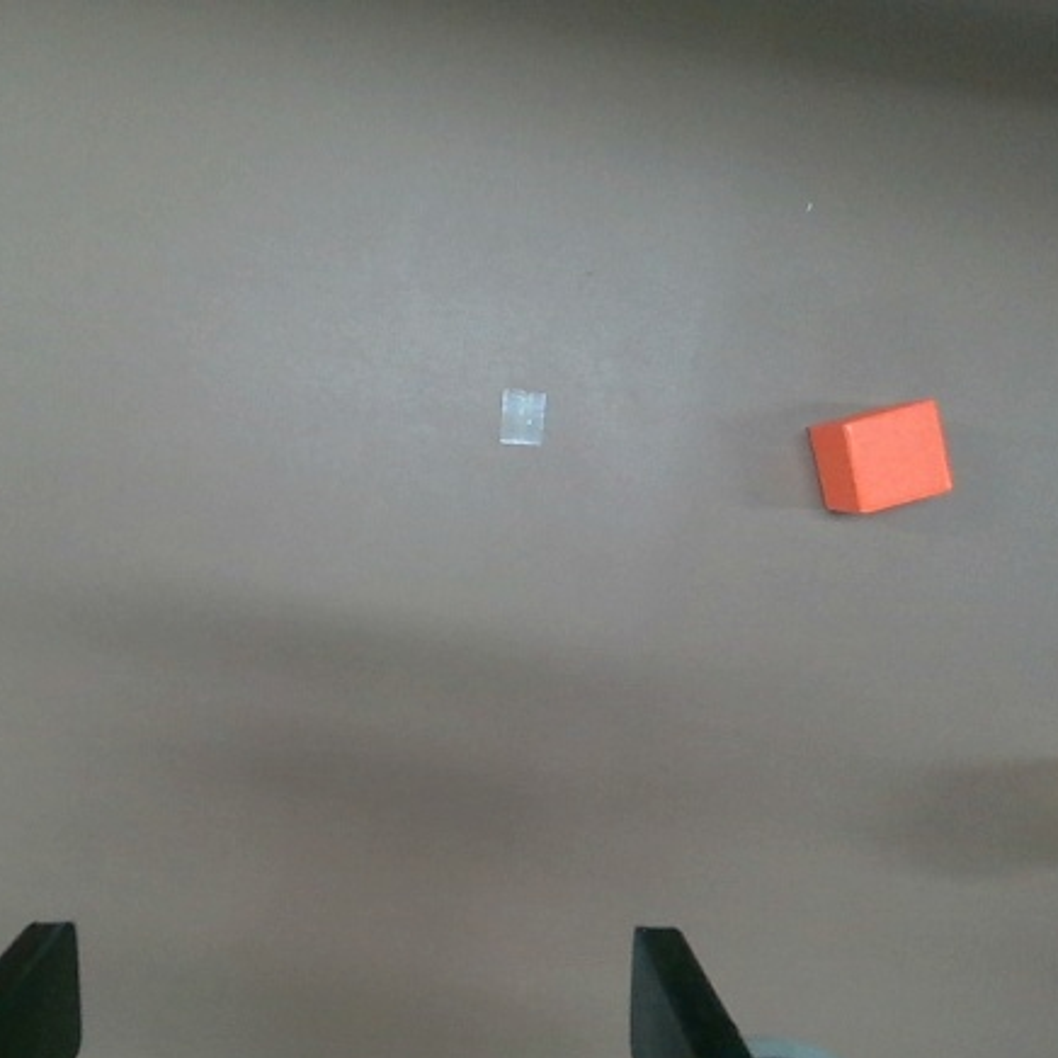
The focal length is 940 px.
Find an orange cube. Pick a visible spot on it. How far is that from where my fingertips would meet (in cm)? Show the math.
Where the fingertips would meet: pixel (358, 948), depth ≈ 16.4 cm
Orange cube: pixel (882, 459), depth ≈ 49.2 cm
Ahead = object depth − fingertip depth = 49.2 − 16.4 = 32.8 cm
Right of the fingertips ≈ 25.4 cm
Down from the fingertips ≈ -13.2 cm
Straight-line distance = √(ahead² + right² + down²) = √(32.8² + 25.4² + (-13.2)²) = 43.5 cm
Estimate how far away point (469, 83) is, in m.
0.517
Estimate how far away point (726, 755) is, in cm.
56.1
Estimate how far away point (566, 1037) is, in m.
0.587
